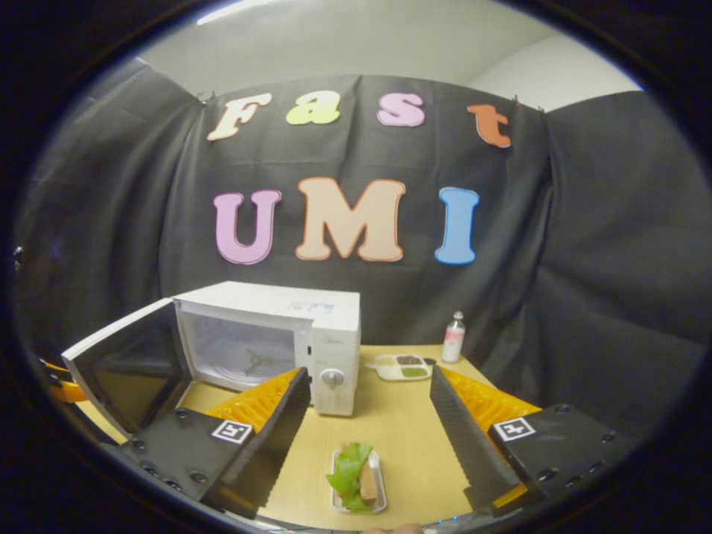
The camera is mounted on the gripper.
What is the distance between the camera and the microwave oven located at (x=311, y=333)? 42.6cm or so.
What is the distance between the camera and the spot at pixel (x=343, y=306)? 53.7cm or so.
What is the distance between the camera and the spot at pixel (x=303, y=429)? 37.6cm or so.
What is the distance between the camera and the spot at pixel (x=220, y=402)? 40.7cm or so.
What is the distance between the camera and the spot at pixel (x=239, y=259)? 82.2cm or so.
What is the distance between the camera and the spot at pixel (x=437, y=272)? 83.1cm or so.
